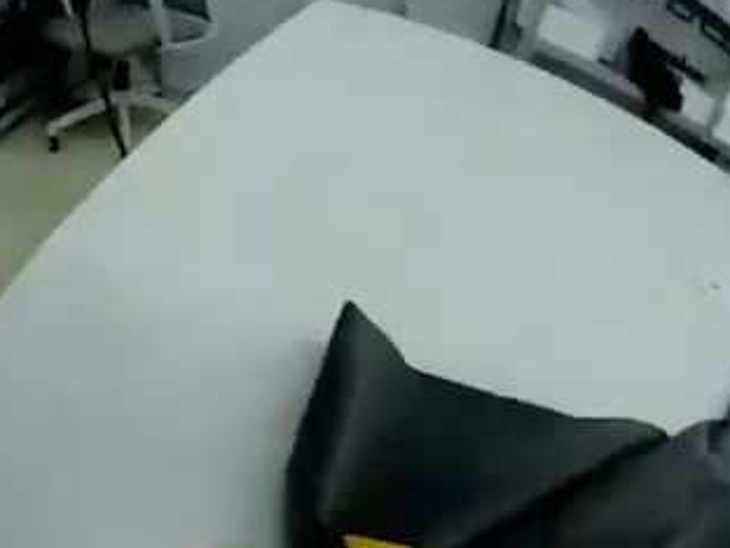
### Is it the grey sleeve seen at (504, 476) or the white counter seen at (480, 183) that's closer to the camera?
grey sleeve

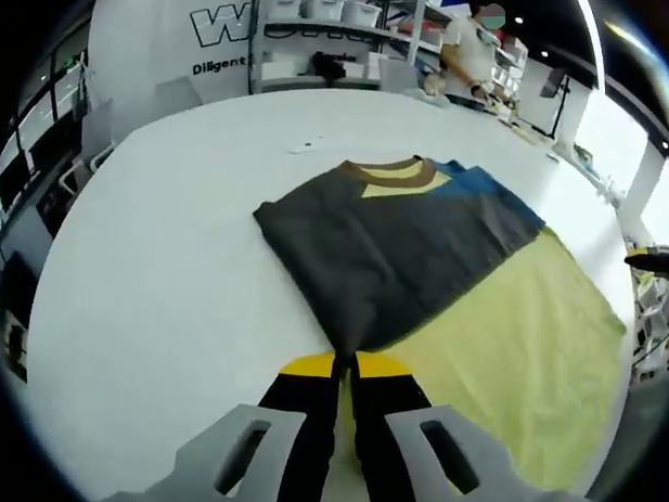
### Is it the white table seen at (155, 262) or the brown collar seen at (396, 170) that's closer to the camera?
white table

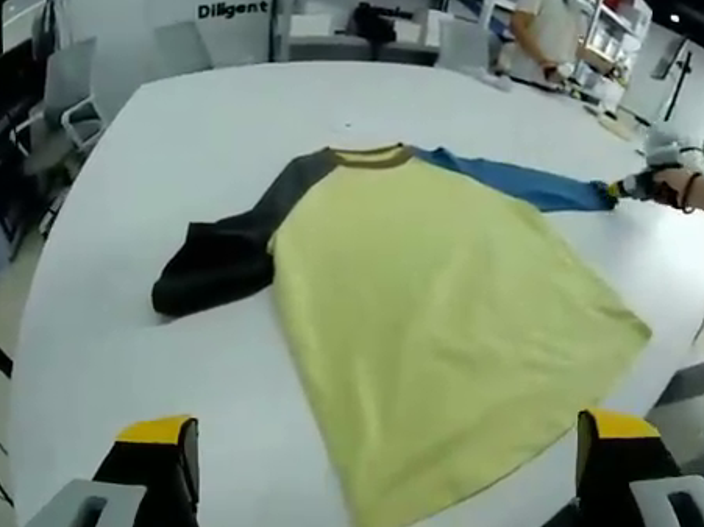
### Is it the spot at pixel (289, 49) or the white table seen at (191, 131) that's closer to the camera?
white table seen at (191, 131)

